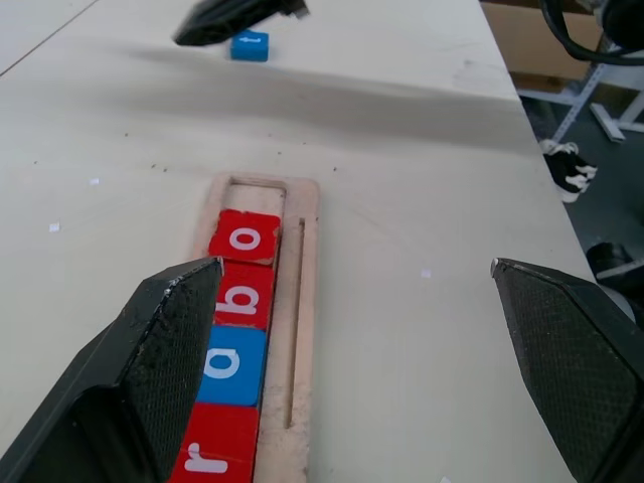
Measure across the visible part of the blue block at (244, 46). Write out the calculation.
Real size: about 3.2 cm
Edges: (229, 46), (269, 46)
Size in pixels = 269 - 229 = 40 px
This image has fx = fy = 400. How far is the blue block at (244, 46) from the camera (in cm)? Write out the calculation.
Depth = focal length * real size / size in pixels = 400 * 3.2 / 40 = 32.0 cm
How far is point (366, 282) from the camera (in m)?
0.193
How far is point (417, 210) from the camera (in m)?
0.230
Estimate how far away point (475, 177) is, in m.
0.258
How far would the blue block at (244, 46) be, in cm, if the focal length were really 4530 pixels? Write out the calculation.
Depth = focal length * real size / size in pixels = 4530 * 3.2 / 40 = 362.4 cm
